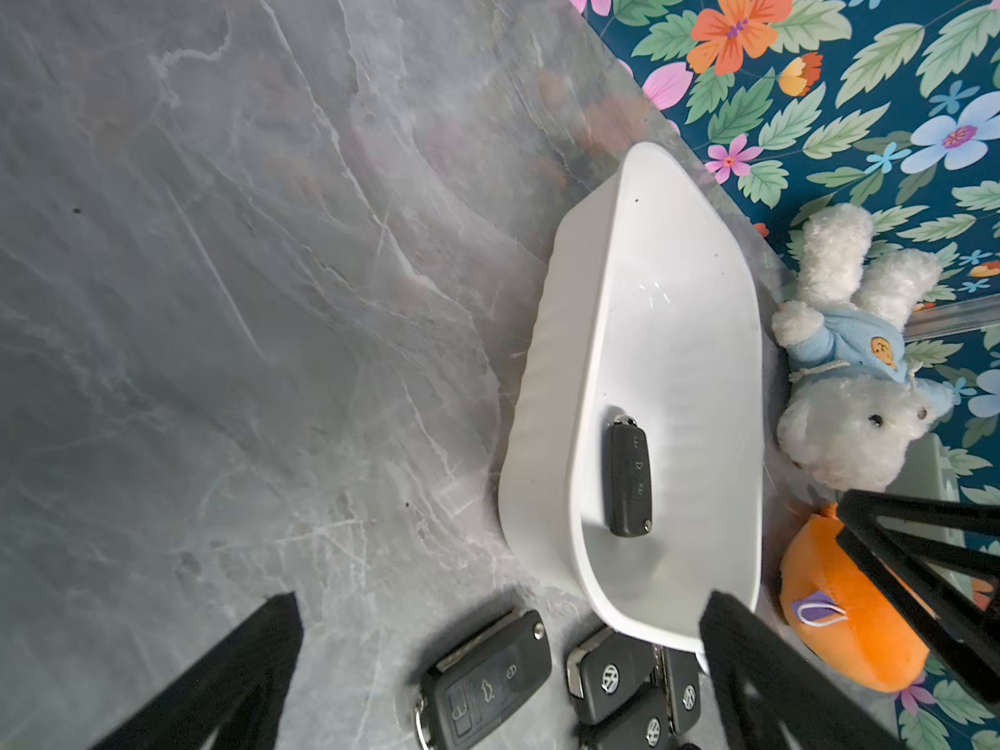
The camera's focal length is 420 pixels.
- Along the gripper's forward direction, how far do the fingertips have left to the black key fobs at x=609, y=676 in millimetres? Tell me briefly.
- 70 millimeters.
- Lateral offset, tool tip to the black key fobs at x=609, y=676 in millimetres? Tell me briefly.
- Close to 54 millimeters right.
- Identify whether the end effector should move up or down in the wrist image to point at the black key fobs at x=609, y=676. Tell me briefly.
- Down in the wrist-cam view.
